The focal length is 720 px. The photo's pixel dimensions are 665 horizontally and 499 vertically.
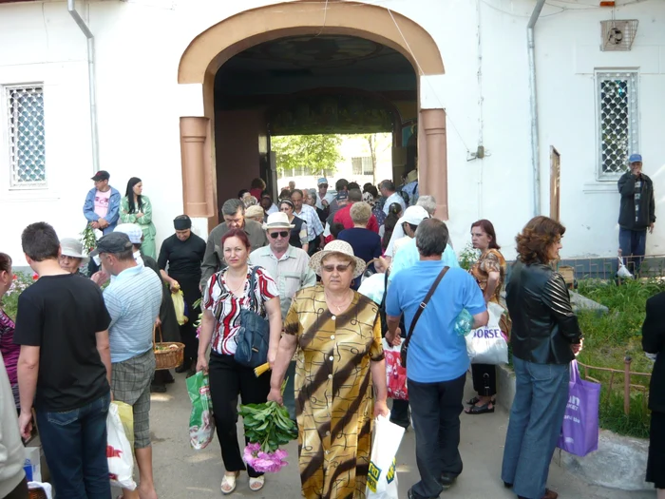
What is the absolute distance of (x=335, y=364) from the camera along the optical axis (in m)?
3.92

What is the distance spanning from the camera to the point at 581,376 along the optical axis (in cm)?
557

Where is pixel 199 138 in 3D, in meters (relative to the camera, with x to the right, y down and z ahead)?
(-1.84, -1.53, 9.92)

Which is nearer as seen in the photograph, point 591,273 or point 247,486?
point 247,486

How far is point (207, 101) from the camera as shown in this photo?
10047 mm

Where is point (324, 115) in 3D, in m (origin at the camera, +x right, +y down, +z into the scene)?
(-0.20, -3.36, 18.06)

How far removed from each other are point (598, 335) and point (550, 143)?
3603 millimetres

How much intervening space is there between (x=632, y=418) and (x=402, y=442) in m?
1.72

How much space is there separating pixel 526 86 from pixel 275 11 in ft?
11.5

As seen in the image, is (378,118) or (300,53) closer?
(300,53)

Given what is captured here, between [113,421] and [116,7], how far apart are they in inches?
286

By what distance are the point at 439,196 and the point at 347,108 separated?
8.92m

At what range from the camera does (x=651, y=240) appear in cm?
980

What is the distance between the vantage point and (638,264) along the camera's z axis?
31.4 ft

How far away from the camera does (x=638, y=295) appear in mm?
8031

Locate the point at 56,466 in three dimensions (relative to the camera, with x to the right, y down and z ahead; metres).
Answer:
(-1.48, 1.16, 3.86)

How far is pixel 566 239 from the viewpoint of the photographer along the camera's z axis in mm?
9711

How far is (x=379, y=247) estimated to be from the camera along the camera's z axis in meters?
7.11

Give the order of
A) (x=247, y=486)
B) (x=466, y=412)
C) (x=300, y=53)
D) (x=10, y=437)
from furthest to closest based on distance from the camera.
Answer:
(x=300, y=53), (x=466, y=412), (x=247, y=486), (x=10, y=437)

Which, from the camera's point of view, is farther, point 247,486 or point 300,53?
point 300,53

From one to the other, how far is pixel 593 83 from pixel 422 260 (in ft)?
20.4

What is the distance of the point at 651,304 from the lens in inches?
159

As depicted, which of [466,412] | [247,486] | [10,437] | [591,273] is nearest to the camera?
[10,437]
